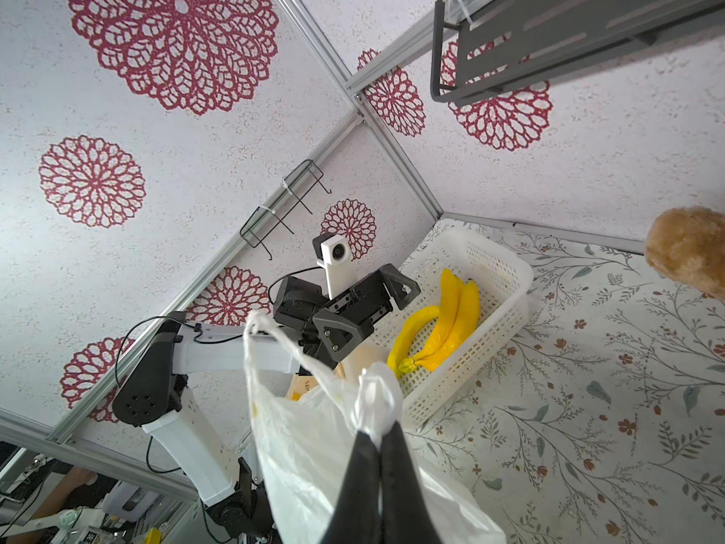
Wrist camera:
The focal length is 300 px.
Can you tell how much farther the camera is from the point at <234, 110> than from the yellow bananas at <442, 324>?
Roughly 16.2 centimeters.
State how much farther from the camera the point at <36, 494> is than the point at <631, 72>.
Roughly 49.0 centimeters.
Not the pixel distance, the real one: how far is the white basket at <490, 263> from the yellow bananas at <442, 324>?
Roughly 13.9 centimeters.
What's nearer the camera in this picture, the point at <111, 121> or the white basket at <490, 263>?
The white basket at <490, 263>.
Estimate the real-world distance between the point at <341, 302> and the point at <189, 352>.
Roughly 22.3 centimeters.
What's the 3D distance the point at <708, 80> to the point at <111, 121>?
Roughly 93.7 centimeters.
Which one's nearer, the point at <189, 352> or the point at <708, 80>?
The point at <708, 80>.
